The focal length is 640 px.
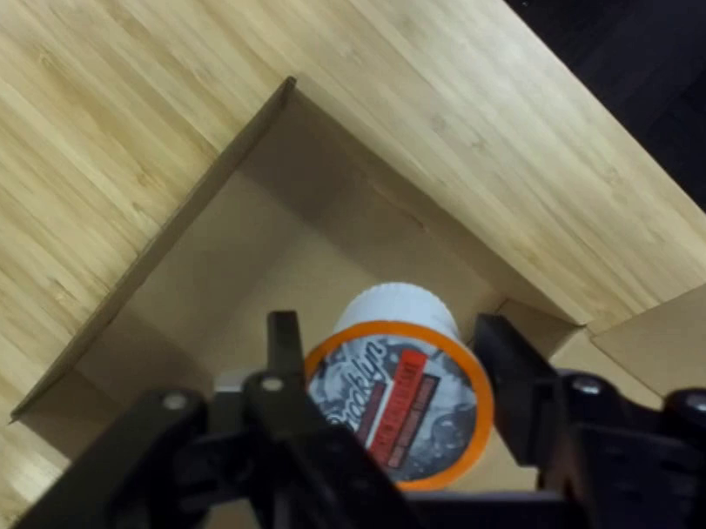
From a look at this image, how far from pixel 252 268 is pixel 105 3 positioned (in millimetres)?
139

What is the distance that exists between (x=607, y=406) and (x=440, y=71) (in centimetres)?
21.7

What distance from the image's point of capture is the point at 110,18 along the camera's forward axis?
284 mm

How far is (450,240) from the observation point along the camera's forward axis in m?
0.298

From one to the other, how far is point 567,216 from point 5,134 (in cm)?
26.9

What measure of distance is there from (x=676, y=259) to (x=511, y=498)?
0.878 feet

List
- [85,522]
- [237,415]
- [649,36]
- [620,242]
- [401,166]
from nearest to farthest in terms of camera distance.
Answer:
[85,522] < [237,415] < [401,166] < [620,242] < [649,36]

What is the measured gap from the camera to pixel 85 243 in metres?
0.293

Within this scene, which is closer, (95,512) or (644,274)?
(95,512)

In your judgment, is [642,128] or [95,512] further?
[642,128]

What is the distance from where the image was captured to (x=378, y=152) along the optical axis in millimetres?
234

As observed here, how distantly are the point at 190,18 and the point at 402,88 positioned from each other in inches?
4.08

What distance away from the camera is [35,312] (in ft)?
0.960

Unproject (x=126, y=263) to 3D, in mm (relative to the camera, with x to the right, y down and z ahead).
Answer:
(-108, -1, 296)

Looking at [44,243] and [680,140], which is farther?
[680,140]

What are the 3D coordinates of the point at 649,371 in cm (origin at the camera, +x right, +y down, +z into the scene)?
(10.7, 3.9, 24.6)

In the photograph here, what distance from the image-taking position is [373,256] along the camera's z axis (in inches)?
12.26

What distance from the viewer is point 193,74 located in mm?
292

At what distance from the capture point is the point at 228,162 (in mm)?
273

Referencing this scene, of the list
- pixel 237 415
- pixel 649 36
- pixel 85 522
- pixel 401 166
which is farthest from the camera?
pixel 649 36

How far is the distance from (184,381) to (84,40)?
0.168 m

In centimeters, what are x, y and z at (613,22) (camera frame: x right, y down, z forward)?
(46.5, -43.9, 122.9)

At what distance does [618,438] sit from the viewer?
0.349 feet
